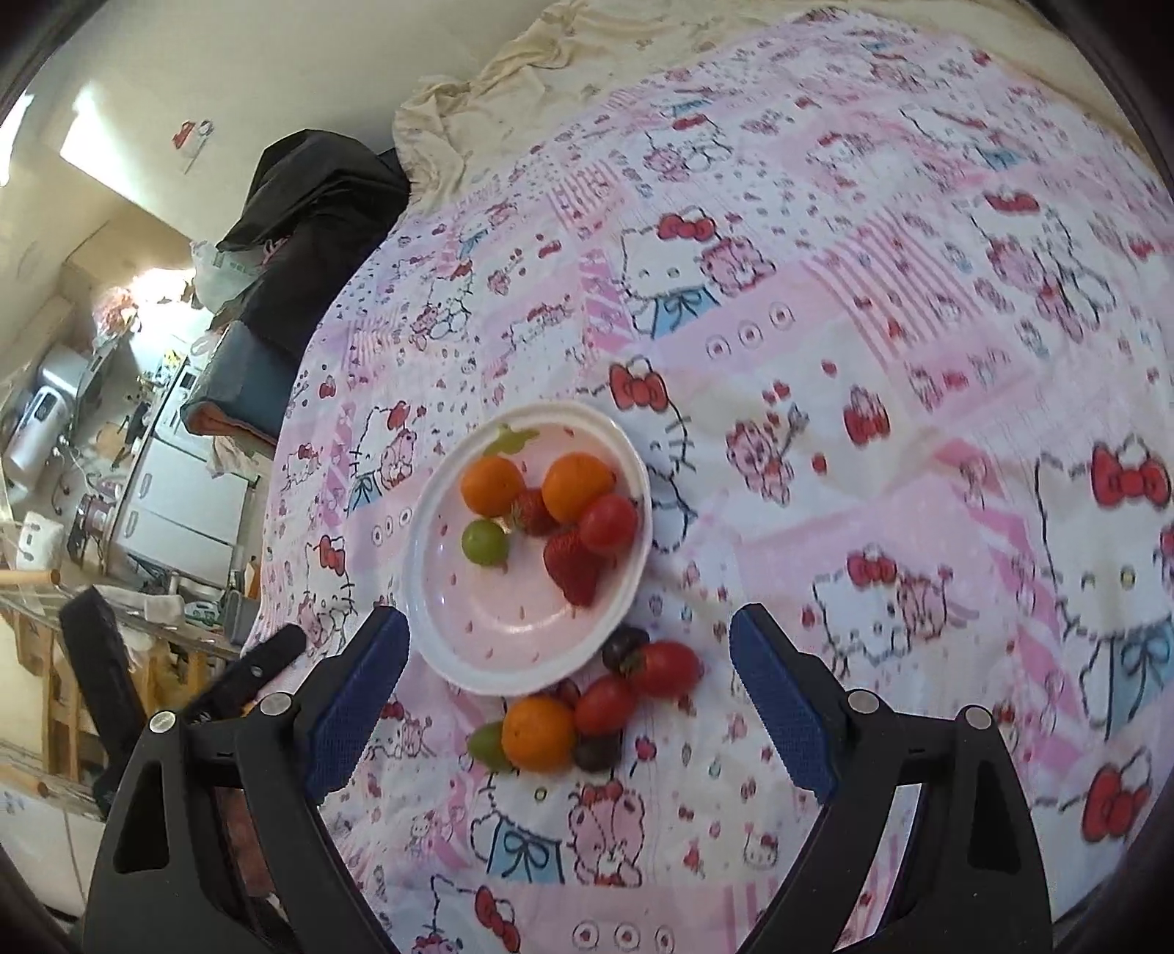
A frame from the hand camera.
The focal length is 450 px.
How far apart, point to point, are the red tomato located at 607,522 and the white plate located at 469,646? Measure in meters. 0.134 meters.
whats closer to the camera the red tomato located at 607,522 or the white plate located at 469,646 The red tomato.
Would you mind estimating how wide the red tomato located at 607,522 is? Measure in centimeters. 3.0 centimeters.
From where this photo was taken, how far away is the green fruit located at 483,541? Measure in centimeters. 29.6 centimeters.
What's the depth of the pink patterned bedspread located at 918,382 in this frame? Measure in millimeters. 172 millimeters.
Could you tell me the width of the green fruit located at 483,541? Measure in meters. 0.033 meters.
